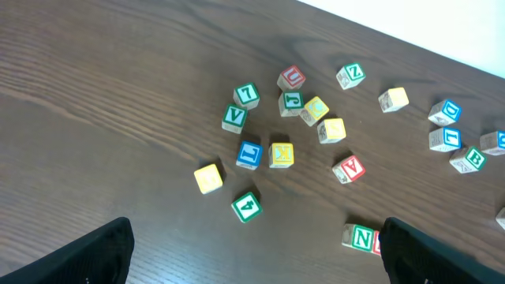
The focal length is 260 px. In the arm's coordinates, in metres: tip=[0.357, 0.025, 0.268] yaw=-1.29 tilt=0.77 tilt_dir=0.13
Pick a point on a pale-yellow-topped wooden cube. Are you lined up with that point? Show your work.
Pale-yellow-topped wooden cube: at (332, 134)
Spot straight below the gripper: (222, 224)
Error right in the image ≈ 0.154 m
Error up in the image ≈ 0.129 m
Image right, in the arm's axes = (cos(yaw), sin(yaw)) = (cos(-1.29), sin(-1.29)) = (0.277, -0.961)
Image up, in the arm's axes = (-sin(yaw), cos(yaw)) = (0.961, 0.277)
Move = error right × image right + error up × image up = 0.154 × (0.277, -0.961) + 0.129 × (0.961, 0.277) = (0.167, -0.112) m
Target = tip + move = (0.357, 0.025) + (0.167, -0.112) = (0.524, -0.087) m
Distance to move = √(0.167² + (-0.112)²) = 0.201 m
Lined up (within 0.02 m)? 0.201 ≥ 0.02, so no
